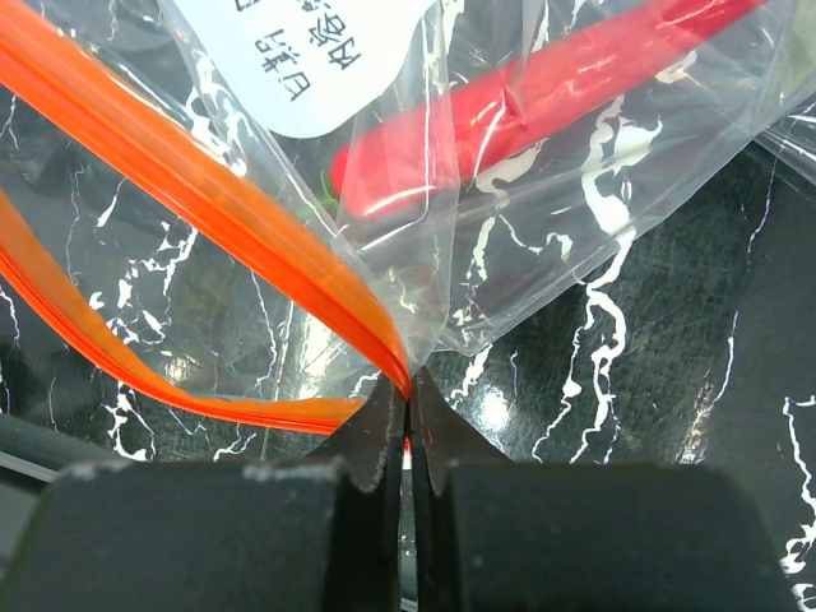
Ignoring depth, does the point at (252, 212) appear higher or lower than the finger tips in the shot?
Higher
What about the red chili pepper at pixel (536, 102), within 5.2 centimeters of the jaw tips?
No
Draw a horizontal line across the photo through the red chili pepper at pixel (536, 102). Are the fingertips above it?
No
